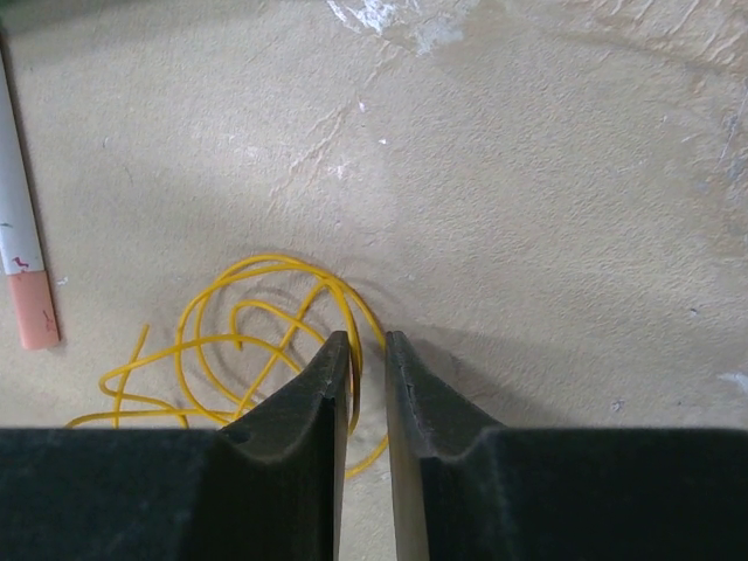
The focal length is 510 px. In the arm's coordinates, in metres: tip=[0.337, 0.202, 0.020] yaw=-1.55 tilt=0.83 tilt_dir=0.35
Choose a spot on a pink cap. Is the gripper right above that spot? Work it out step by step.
Pink cap: at (26, 283)
Going straight down, the gripper lands at: (377, 333)
Offset right in the image ≈ -0.139 m
Offset up in the image ≈ 0.012 m
Image right, in the arm's axes = (cos(yaw), sin(yaw)) = (cos(-1.55), sin(-1.55)) = (0.021, -1.000)
Image up, in the arm's axes = (-sin(yaw), cos(yaw)) = (1.000, 0.021)
Move = offset right × image right + offset up × image up = -0.139 × (0.021, -1.000) + 0.012 × (1.000, 0.021) = (0.009, 0.139) m
Goal = tip + move = (0.337, 0.202) + (0.009, 0.139) = (0.346, 0.341) m
Distance to move = √(0.009² + 0.139²) = 0.139 m
Lined up (within 0.02 m)? 0.139 ≥ 0.02, so no
